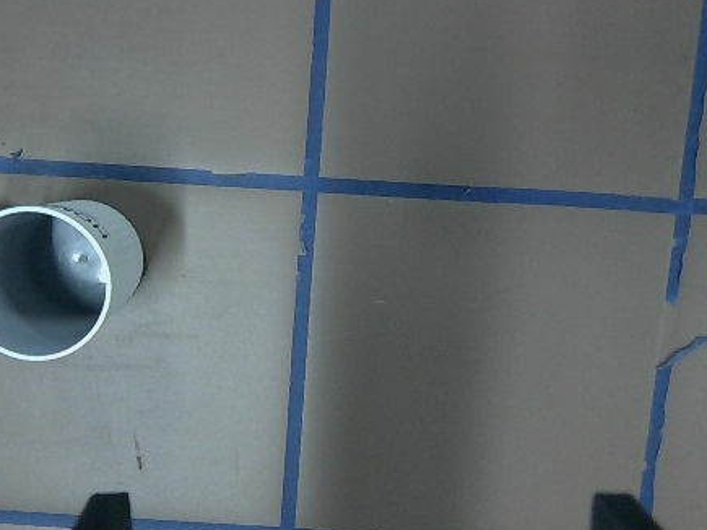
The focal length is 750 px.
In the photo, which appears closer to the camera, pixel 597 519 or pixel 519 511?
pixel 597 519

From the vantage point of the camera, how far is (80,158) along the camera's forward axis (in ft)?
1.54

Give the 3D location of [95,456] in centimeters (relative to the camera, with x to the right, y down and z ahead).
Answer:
(-17.4, 12.9, 50.1)

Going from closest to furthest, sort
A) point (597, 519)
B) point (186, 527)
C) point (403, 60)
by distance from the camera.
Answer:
point (597, 519) → point (403, 60) → point (186, 527)

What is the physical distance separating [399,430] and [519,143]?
0.20 m

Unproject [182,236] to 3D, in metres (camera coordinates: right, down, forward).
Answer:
(-0.111, -0.018, 0.482)

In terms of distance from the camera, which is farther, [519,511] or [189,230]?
[519,511]

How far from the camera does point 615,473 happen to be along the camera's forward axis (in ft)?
1.73

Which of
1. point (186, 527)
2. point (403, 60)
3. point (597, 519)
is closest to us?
point (597, 519)

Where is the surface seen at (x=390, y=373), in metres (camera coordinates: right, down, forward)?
(0.024, 0.071, 0.505)

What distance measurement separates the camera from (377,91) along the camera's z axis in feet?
1.56

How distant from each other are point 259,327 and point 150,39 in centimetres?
19.7

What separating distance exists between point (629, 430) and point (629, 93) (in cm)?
22.1

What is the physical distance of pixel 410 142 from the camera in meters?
0.48

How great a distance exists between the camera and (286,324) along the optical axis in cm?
49.5

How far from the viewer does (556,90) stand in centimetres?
48.3

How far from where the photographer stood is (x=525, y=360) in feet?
1.67

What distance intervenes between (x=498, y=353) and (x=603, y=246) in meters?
0.10

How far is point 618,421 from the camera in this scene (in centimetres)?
52.0

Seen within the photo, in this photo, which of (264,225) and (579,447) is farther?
(579,447)

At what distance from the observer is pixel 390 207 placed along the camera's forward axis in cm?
48.7

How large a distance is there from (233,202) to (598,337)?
0.26m

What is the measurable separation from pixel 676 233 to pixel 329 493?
285mm
